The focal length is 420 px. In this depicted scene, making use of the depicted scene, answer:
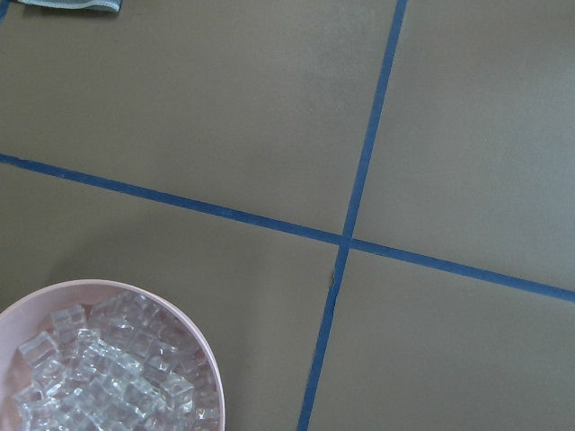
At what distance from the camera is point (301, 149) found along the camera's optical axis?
41.9cm

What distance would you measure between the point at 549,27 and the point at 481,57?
8.0 cm

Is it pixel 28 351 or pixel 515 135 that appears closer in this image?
pixel 28 351

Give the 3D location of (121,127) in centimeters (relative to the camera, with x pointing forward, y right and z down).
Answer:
(42.1, -16.9, -8.8)

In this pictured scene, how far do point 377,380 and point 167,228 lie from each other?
0.826 ft

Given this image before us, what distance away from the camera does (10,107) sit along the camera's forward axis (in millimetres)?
423

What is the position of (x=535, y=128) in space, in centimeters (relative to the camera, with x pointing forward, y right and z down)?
(42.0, 25.1, -8.7)

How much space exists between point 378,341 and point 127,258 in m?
0.26

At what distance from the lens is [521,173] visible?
416 millimetres

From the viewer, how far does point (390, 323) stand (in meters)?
0.40

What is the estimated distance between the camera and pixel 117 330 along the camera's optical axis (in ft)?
1.15

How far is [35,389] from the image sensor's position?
34.6 centimetres

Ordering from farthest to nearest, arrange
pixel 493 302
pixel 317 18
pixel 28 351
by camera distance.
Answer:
pixel 317 18 → pixel 493 302 → pixel 28 351

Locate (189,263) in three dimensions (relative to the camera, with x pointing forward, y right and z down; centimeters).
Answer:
(40.8, -9.8, 4.9)

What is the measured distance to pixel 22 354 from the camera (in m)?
0.35

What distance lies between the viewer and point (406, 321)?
0.40m

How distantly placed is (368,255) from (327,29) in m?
0.24

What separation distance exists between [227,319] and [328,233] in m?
0.13

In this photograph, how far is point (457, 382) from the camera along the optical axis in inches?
15.65

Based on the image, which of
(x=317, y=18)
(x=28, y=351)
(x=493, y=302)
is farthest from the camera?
(x=317, y=18)

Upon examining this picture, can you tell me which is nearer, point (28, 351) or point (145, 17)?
point (28, 351)

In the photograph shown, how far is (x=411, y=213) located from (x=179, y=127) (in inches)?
9.82
